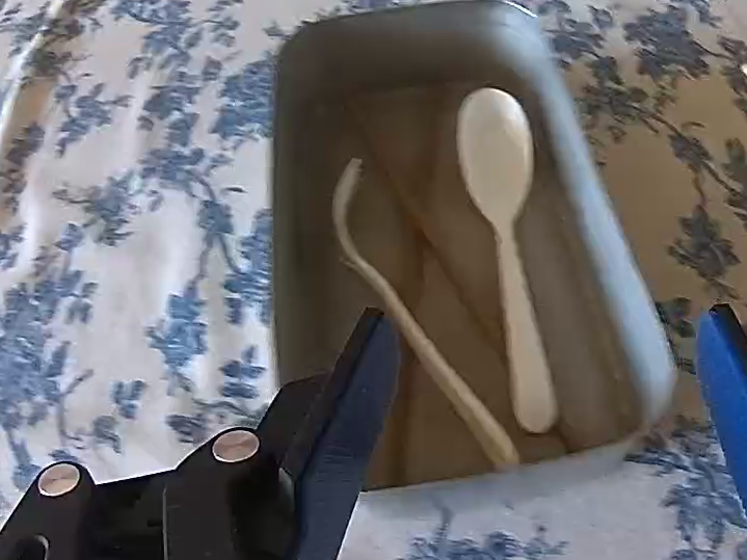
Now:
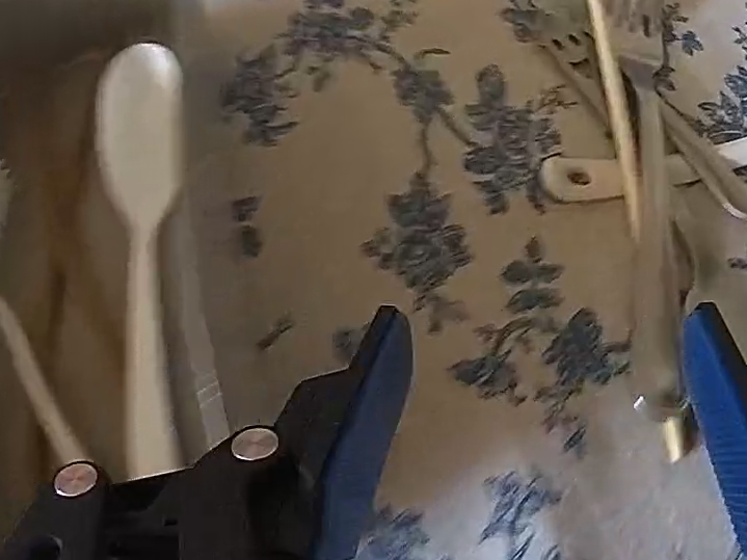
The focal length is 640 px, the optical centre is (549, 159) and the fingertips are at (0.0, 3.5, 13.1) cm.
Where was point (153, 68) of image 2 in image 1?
[505, 109]
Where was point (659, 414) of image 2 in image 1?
out of view
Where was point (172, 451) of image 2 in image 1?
[555, 380]
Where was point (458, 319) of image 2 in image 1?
[733, 298]
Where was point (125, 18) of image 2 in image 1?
[475, 67]
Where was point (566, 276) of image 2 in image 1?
out of view
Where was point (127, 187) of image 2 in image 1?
[481, 195]
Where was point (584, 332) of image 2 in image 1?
out of view
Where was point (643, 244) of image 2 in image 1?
out of view
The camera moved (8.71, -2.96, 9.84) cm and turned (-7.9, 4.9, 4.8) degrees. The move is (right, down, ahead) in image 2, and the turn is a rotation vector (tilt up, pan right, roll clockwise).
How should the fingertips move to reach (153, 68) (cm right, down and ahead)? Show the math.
Match in image 1: (505, 109)
Lens distortion: too large to triangulate
Estimated depth ≈ 18.8 cm
Right of the camera ≈ -13.6 cm
Down from the camera ≈ -3.1 cm
Offset = (right, down, depth) - fingertips = (-13.6, -3.1, 18.8) - (0.0, 3.5, 13.1) = (-13.6, -6.6, 5.7) cm
Between the fingers? no
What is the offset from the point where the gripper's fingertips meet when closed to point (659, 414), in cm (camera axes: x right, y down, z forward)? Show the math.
Match in image 1: out of view, so can't triangulate
Estimated depth ≈ 17.0 cm
Right of the camera ≈ 3.1 cm
Down from the camera ≈ 7.2 cm
Offset = (right, down, depth) - fingertips = (3.1, 7.2, 17.0) - (0.0, 3.5, 13.1) = (3.1, 3.7, 3.9) cm
Between the fingers? no
